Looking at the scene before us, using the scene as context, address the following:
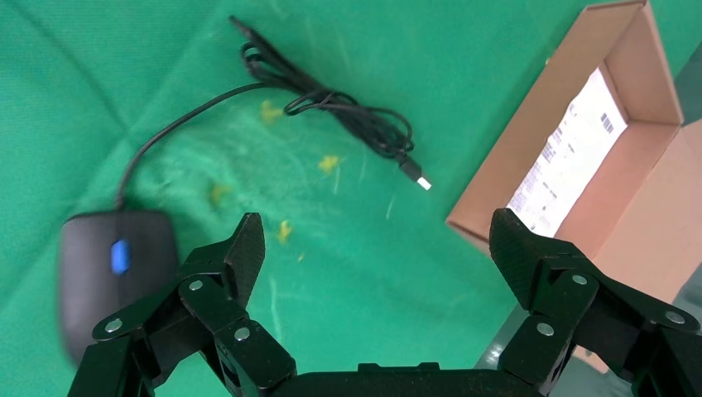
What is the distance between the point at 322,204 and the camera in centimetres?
26.8

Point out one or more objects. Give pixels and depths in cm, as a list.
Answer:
- black mouse (107, 277): 20.0 cm

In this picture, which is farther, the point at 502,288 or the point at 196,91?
the point at 502,288

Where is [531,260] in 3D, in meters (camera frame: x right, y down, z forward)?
(0.058, 0.019, 0.117)

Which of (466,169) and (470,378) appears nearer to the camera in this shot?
(470,378)

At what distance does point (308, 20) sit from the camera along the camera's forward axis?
0.732ft

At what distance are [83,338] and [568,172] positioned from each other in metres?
0.455

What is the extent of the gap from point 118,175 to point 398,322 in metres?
0.265

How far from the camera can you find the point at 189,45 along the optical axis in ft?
0.647

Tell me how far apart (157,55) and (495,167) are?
0.881 feet

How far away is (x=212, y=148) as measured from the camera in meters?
0.219

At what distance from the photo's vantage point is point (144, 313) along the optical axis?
9.2 cm

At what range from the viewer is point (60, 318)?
0.656ft

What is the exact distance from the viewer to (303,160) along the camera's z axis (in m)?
0.250

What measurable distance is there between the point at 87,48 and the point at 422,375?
8.31 inches

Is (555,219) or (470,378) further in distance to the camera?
(555,219)

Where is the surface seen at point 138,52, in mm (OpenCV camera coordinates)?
(-112, -78, 187)

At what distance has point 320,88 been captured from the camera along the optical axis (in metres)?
0.232
